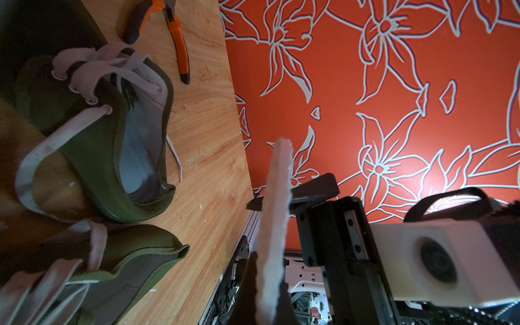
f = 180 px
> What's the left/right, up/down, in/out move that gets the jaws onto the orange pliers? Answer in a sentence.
That's 17.7 cm to the left, 11.8 cm up and 22.6 cm forward.
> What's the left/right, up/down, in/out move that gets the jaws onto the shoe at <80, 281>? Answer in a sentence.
That's 11.3 cm to the left, 2.7 cm down and 0.6 cm forward.
